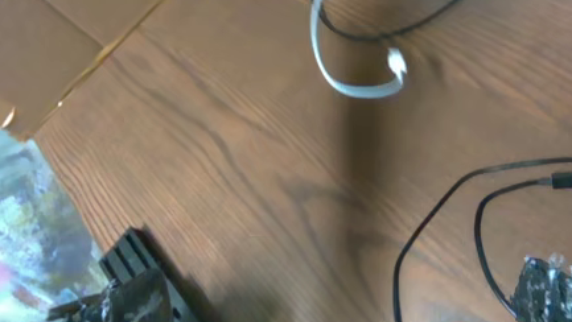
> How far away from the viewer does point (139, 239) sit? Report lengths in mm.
551
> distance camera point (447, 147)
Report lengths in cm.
44
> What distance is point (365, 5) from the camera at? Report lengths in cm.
58
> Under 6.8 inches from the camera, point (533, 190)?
no
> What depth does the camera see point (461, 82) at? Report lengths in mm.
462
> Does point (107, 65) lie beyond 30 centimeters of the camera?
yes
